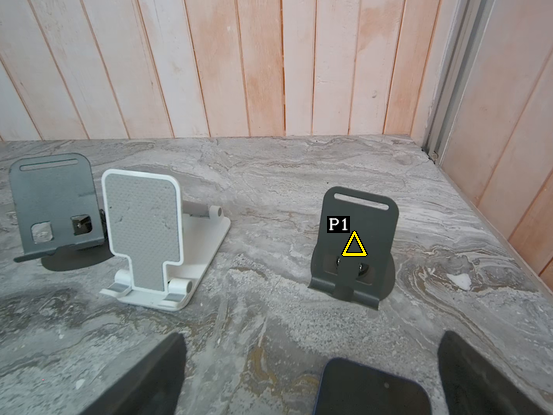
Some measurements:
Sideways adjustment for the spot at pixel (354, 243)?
0.037 m to the right
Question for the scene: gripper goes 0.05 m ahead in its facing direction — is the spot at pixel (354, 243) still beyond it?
yes
